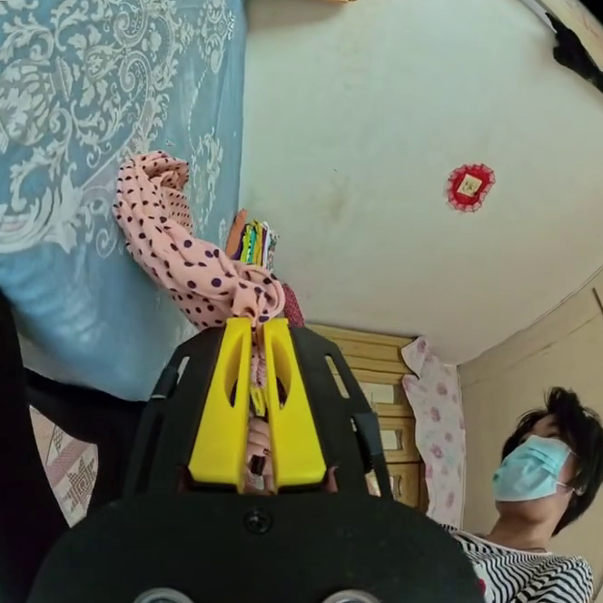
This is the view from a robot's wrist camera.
From the look of it, the surface at (471, 332) is 2.48 m from the camera.
The surface at (370, 201) appears at a camera distance of 1.31 m.
The wooden dresser seen at (381, 393) sits 2.16 m from the camera.
When the surface at (127, 353) and the surface at (390, 451) are compared by camera distance, the farther is the surface at (390, 451).
The surface at (390, 451) and the surface at (370, 201) are 1.91 m apart.
With the surface at (242, 171) set to zero depth, the surface at (369, 251) sits at 0.48 m.
The scene depth at the surface at (384, 268) is 1.76 m.
The straight-line distance between the surface at (369, 251) and the wooden dresser seen at (381, 393) is 1.29 m.
